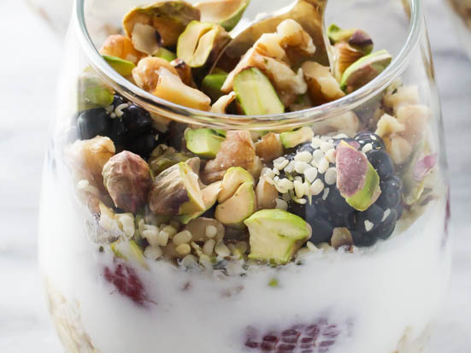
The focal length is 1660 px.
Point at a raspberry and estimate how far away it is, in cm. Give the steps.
Pixel: (297, 339)
Opposite edges: (244, 345), (350, 332)
Size in pixels = √((350 − 244)² + (345 − 332)²) = 107 px
True size ≈ 2.3 cm
Depth = focal length × true size ÷ size in pixels = 1660 × 2.3 ÷ 107 = 35.7 cm
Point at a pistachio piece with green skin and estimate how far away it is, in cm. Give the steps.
Pixel: (162, 20)
Opposite edges: (123, 23), (198, 16)
Size in pixels = √((198 − 123)² + (23 − 16)²) = 75 px
True size ≈ 1.8 cm
Depth = focal length × true size ÷ size in pixels = 1660 × 1.8 ÷ 75 = 39.8 cm
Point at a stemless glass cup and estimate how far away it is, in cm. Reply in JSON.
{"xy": [202, 279], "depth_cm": 34.4}
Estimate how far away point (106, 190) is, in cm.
35.1
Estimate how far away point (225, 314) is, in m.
0.35
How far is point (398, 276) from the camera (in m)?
0.36
